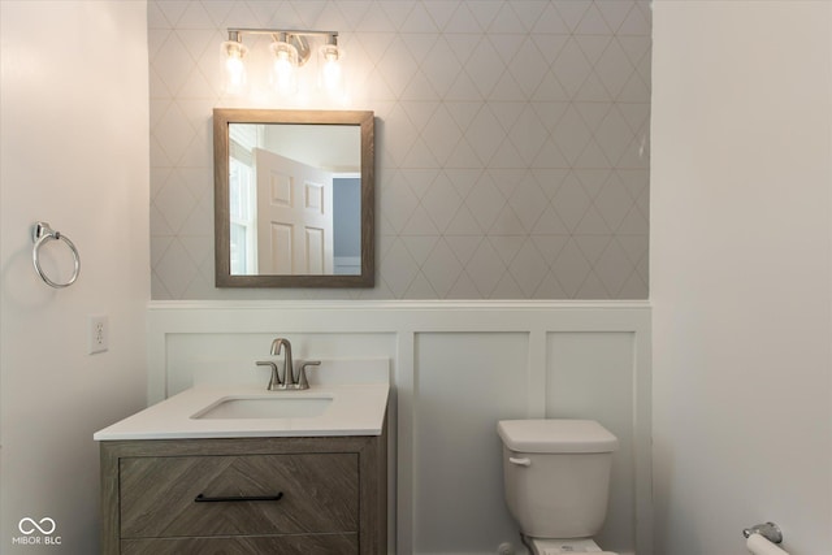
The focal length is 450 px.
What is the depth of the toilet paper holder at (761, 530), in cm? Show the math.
Edge pixels: (742, 530), (782, 537)
Actual size ≈ 10.4 cm
Size in the image = √((782 − 742)² + (537 − 530)²) = 41 px
Distance from the camera = focal length × actual size ÷ size in the image = 450 × 10.4 ÷ 41 = 114.1 cm
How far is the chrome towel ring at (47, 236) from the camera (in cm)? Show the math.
Edge pixels: (48, 224), (48, 286)
Actual size ≈ 15.5 cm
Size in the image = 286 − 224 = 62 px
Distance from the camera = focal length × actual size ÷ size in the image = 450 × 15.5 ÷ 62 = 112.5 cm
